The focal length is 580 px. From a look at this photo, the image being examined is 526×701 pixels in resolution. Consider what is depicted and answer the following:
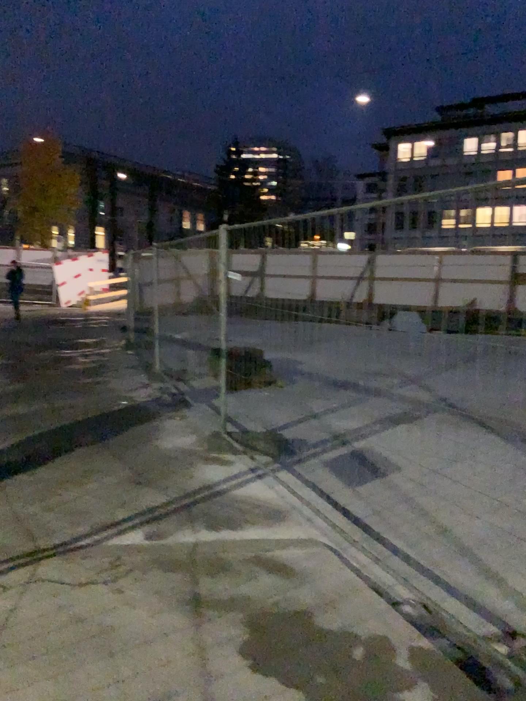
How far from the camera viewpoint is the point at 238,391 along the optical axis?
15.6 feet

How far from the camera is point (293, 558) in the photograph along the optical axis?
10.5 feet

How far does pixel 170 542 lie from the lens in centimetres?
337

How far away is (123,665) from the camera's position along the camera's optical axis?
2.24 meters

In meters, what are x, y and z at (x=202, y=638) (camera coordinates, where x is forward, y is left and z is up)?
(2.43, 0.25, -1.23)

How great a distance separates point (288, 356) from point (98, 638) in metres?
2.07

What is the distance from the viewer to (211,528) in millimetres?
3572

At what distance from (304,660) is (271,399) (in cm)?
205

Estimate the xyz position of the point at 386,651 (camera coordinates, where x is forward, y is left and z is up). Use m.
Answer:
(2.37, -0.51, -1.26)

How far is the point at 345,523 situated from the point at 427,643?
48.7 inches

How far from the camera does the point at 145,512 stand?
3824mm

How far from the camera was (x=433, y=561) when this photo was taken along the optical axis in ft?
10.5

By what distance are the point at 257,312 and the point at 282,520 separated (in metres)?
1.55

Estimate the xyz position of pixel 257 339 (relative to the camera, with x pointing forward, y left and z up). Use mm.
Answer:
(4379, 33, 24)

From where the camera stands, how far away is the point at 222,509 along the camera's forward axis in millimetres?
3883

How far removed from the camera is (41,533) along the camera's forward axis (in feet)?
11.4

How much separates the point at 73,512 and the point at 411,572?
214cm
